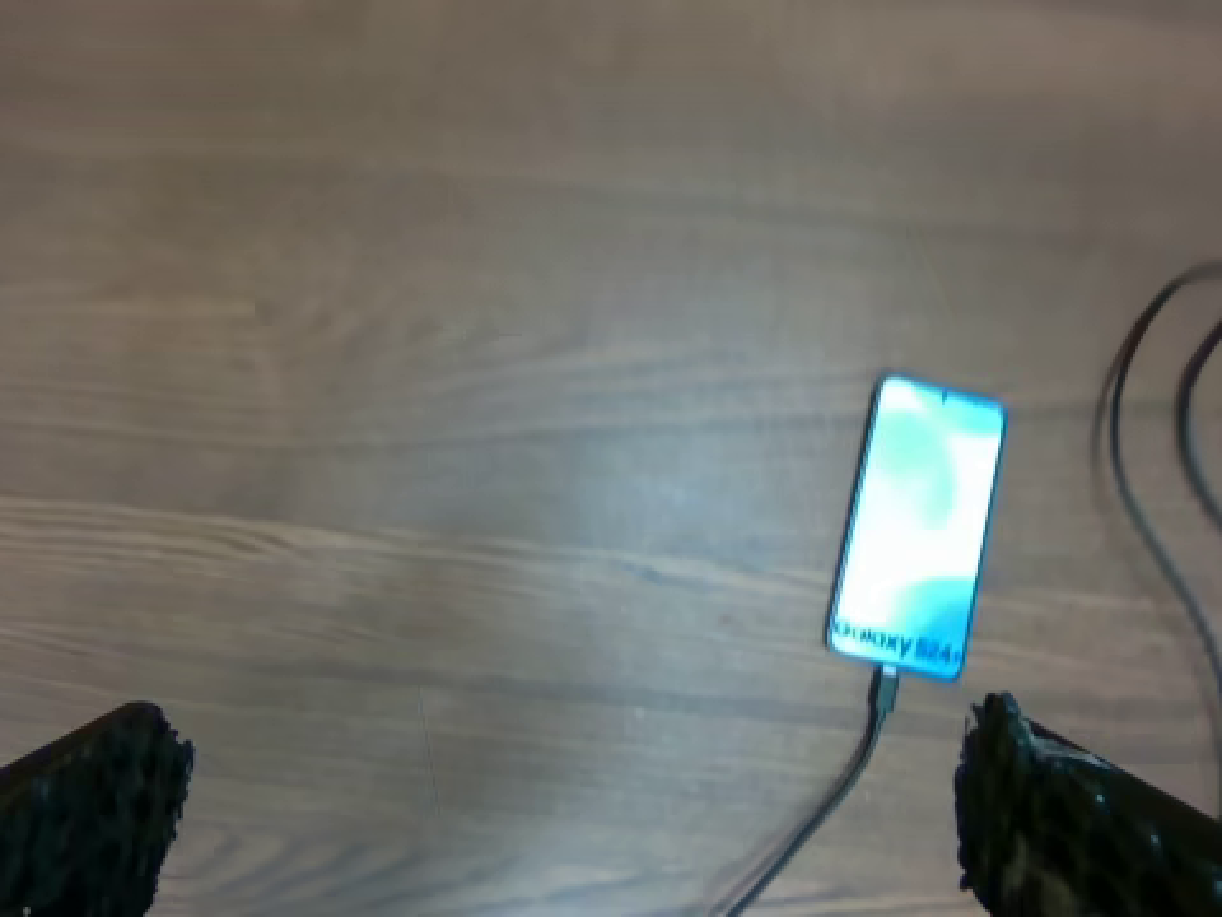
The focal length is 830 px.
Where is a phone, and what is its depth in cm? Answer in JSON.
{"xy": [933, 441], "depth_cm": 46.4}
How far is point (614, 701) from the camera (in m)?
0.442
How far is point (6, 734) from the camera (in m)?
0.425
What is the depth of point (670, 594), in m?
0.452
